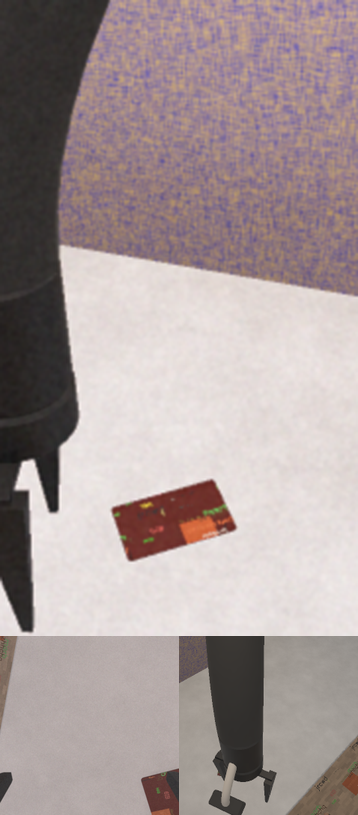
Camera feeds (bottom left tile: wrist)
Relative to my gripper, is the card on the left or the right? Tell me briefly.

right

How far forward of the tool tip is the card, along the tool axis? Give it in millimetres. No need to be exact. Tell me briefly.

Around 55 millimetres to go.

